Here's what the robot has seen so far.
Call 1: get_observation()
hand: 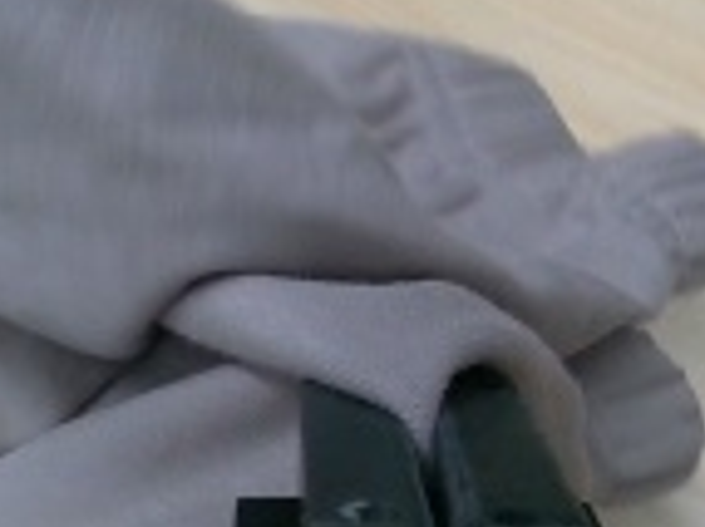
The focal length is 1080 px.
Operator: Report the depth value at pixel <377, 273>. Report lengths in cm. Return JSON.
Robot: {"answer_cm": 13.1}
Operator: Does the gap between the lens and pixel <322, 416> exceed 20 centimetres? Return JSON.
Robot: {"answer": false}
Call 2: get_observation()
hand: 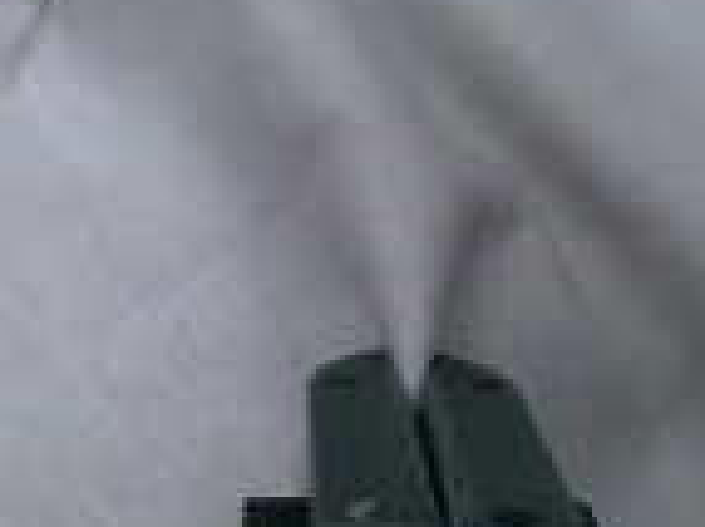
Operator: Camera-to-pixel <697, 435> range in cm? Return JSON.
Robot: {"answer_cm": 12.3}
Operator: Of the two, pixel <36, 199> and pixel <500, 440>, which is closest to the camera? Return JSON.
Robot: {"answer": "pixel <500, 440>"}
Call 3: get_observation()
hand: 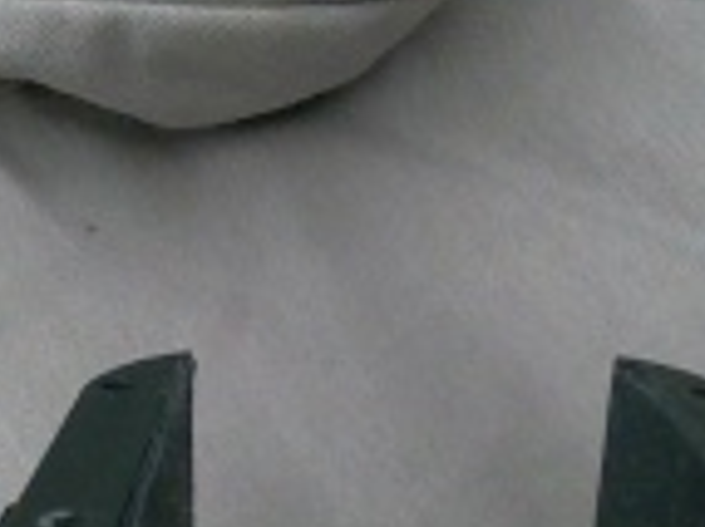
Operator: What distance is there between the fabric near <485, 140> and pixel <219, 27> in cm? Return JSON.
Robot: {"answer_cm": 4.9}
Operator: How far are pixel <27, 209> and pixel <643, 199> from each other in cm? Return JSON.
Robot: {"answer_cm": 10.1}
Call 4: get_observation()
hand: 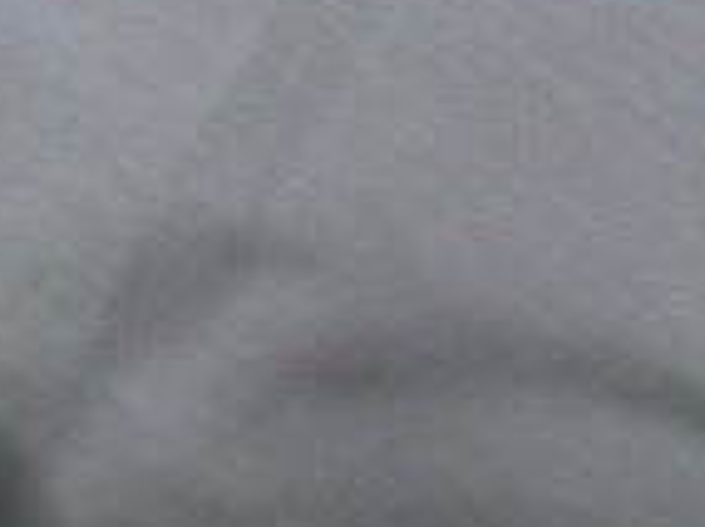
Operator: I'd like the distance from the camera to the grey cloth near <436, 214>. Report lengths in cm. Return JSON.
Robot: {"answer_cm": 13.2}
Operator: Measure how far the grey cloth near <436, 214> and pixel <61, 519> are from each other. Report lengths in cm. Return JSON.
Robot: {"answer_cm": 5.7}
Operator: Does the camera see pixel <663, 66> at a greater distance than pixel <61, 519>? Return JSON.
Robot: {"answer": true}
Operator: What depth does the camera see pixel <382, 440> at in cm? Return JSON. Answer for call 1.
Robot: {"answer_cm": 9.1}
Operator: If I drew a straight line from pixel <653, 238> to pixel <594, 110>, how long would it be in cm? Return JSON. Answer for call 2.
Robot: {"answer_cm": 1.7}
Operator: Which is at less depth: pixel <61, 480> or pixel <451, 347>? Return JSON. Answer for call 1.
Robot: {"answer": "pixel <451, 347>"}
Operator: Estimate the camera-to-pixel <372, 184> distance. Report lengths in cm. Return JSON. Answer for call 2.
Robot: {"answer_cm": 12.1}
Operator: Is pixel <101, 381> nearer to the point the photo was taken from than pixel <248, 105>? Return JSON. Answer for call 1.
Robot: {"answer": false}
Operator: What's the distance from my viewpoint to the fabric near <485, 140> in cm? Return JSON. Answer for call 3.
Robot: {"answer_cm": 18.5}
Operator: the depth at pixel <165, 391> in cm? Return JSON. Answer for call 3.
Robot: {"answer_cm": 9.4}
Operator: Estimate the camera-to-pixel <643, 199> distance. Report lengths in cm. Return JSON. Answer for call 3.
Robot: {"answer_cm": 17.9}
